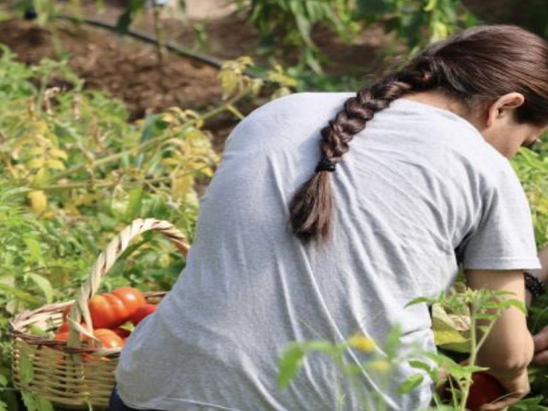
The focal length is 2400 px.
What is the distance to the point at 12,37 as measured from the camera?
12.3 metres

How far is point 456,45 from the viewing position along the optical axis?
4.23 metres

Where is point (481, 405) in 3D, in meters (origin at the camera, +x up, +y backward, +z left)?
(-0.37, -4.37, -0.38)

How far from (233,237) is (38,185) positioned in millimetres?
2691

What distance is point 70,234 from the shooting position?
20.5ft

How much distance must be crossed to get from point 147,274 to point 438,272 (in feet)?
6.56

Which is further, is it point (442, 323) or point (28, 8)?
point (28, 8)

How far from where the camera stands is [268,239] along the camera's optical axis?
3.87 meters

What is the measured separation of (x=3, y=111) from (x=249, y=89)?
1017 mm

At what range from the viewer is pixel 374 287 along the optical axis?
385 centimetres

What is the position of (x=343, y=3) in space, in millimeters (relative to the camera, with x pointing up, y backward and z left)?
(860, -10217, -297)

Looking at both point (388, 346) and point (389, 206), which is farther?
point (389, 206)

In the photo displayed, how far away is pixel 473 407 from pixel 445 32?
488cm

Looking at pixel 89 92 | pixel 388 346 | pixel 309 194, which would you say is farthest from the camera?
pixel 89 92

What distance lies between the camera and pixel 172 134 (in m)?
7.14

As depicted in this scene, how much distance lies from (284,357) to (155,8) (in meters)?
8.78

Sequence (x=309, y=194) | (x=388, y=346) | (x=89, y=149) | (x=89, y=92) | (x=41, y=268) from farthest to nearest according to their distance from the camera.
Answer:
(x=89, y=92) → (x=89, y=149) → (x=41, y=268) → (x=309, y=194) → (x=388, y=346)

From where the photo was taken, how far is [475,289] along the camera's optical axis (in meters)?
4.01

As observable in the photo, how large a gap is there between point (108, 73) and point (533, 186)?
562 cm

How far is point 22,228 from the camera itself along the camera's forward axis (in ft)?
18.6

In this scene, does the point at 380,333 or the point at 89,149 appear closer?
the point at 380,333

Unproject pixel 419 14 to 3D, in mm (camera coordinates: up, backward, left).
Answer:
(749, -9385, -572)

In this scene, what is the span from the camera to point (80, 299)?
15.5 feet
